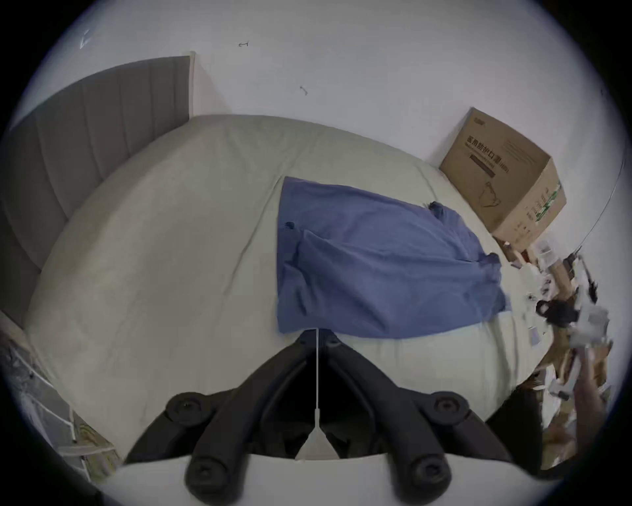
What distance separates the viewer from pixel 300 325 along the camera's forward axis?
0.705 feet

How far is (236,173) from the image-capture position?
376mm

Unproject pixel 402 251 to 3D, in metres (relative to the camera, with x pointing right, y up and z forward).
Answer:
(0.169, 0.005, 0.343)

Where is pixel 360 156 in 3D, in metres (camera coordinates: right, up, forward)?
(0.162, 0.352, 0.611)

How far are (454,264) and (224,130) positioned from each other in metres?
0.842

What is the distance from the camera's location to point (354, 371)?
0.210 feet

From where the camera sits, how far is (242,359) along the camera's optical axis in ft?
0.577

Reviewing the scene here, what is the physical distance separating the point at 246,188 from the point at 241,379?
1.092 ft

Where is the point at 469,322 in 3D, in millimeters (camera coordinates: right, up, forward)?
(309, -137, 277)

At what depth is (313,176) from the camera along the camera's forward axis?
0.432 metres

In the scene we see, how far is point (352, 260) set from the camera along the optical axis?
0.294 m

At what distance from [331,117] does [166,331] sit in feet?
3.426

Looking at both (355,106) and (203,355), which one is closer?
(203,355)

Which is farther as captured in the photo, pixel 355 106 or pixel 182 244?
pixel 355 106

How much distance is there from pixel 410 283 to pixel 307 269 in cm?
18.3

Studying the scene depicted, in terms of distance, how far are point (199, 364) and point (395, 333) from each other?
0.255 meters

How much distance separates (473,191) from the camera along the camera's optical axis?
0.712 m

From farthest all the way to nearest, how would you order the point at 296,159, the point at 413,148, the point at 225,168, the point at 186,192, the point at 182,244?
the point at 413,148 → the point at 296,159 → the point at 225,168 → the point at 186,192 → the point at 182,244

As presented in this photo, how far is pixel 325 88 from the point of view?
0.669 metres

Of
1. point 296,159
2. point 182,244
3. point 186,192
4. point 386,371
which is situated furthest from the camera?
point 296,159

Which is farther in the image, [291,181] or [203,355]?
[291,181]

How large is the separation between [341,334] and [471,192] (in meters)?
1.024

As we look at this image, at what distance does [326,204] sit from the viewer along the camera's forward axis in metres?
0.372
